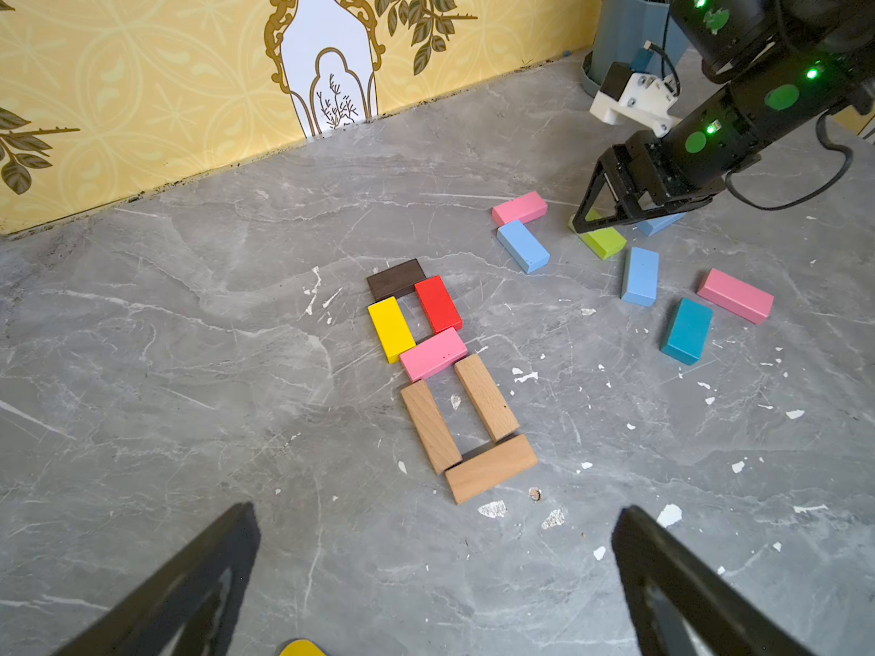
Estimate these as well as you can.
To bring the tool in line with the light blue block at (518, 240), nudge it right.
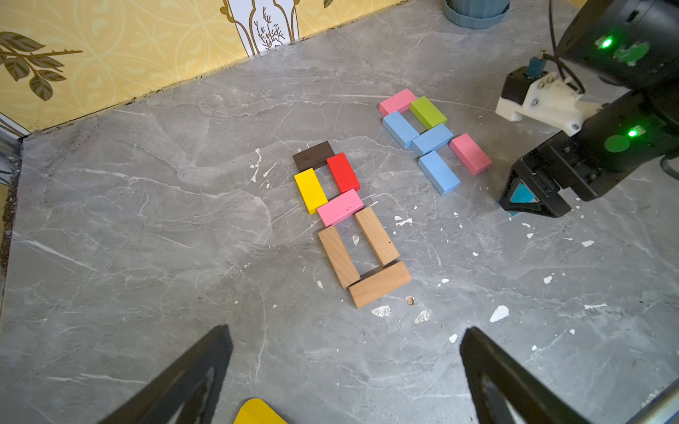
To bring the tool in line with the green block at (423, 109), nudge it right.
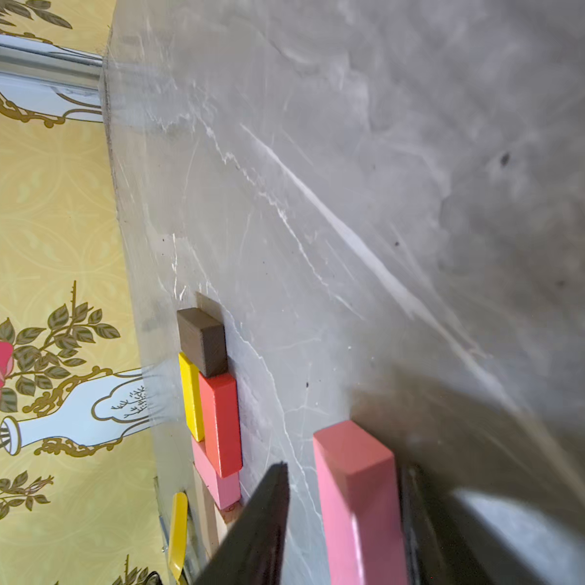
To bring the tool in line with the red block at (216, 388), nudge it left.
